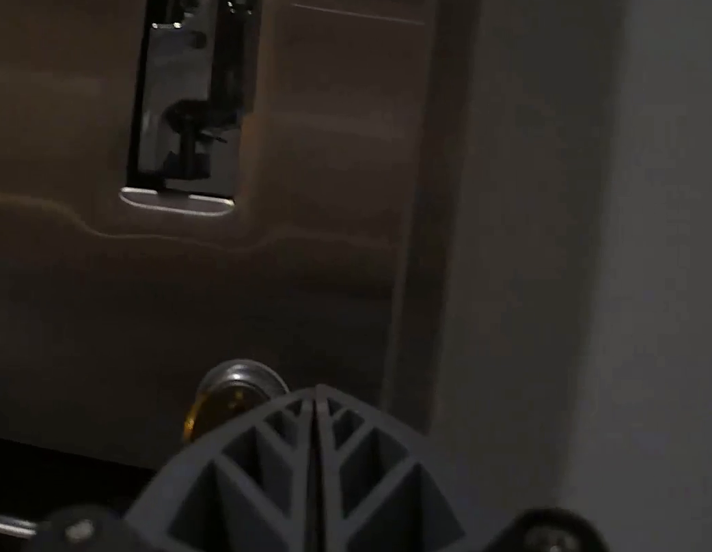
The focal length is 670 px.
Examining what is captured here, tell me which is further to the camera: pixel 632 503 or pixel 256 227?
pixel 632 503

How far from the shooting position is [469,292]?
0.23 metres

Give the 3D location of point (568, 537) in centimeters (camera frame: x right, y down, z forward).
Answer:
(2.5, 3.0, 7.8)

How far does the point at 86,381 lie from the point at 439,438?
12.2 cm

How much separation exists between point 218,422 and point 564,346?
5.18 inches

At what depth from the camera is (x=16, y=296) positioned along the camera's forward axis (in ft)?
0.54

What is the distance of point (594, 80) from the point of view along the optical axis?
22.1 centimetres

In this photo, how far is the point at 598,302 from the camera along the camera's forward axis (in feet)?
0.75

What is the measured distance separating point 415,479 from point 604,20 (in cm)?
18.4

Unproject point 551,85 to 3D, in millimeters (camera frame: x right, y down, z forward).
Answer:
(66, -64, 221)

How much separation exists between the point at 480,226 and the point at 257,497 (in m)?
0.15

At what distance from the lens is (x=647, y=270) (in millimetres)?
229

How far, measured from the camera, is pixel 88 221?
16.4 cm

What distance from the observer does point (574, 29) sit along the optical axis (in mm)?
219

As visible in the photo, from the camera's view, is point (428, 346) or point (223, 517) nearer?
point (223, 517)

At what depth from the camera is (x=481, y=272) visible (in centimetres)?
22.7

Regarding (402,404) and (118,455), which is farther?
(402,404)

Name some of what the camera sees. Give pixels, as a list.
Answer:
- small key lock (240, 390)
